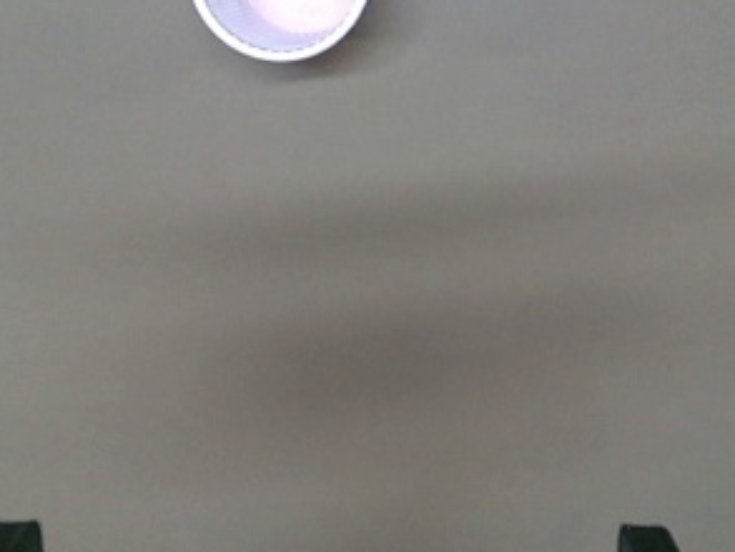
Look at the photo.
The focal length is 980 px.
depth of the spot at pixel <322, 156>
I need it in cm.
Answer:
57.9
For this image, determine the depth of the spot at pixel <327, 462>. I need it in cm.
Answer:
64.4
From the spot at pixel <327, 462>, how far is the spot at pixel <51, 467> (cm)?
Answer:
18.2
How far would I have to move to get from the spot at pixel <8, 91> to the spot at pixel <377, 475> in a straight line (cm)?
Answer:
33.2
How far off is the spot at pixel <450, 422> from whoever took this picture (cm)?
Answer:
62.9
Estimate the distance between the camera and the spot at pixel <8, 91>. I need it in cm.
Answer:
57.7
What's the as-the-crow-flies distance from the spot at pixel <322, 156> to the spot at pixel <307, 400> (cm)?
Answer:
15.8
